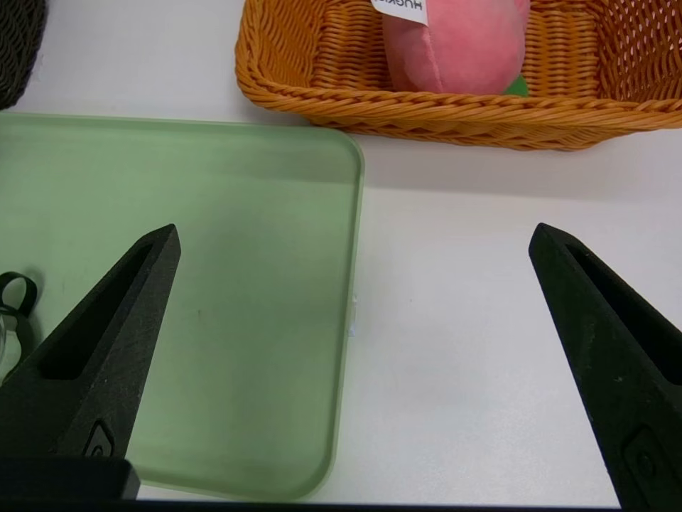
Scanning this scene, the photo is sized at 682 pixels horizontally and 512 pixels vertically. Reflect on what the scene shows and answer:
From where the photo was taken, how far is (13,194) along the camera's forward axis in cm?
36.8

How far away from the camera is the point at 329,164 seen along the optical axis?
0.366 metres

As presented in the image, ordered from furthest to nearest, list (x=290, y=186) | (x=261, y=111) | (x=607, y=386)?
1. (x=261, y=111)
2. (x=290, y=186)
3. (x=607, y=386)

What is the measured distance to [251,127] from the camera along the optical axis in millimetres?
372

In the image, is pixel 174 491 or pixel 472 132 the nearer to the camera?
pixel 174 491

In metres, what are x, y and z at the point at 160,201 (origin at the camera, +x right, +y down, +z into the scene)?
(-0.145, -0.043, 0.361)

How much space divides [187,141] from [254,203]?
0.276 ft

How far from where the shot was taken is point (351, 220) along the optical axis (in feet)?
1.150

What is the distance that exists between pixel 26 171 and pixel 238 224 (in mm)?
195

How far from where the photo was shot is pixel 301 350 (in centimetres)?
32.0

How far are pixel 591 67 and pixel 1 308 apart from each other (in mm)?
468

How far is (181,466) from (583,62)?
419 mm

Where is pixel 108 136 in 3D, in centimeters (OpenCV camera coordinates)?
(-20.0, -10.2, 38.3)

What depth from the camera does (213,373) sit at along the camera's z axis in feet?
1.038

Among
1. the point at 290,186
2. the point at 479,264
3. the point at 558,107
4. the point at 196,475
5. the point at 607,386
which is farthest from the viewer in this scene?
the point at 290,186

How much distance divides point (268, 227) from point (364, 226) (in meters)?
0.073

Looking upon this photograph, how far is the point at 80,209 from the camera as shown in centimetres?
36.1

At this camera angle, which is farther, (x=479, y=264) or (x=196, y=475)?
(x=479, y=264)

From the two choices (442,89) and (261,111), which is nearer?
(442,89)

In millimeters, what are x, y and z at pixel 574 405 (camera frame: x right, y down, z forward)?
(149, 96, 303)

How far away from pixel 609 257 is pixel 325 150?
0.729 feet

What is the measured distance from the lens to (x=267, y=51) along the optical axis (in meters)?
0.313

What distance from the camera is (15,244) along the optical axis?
353 mm
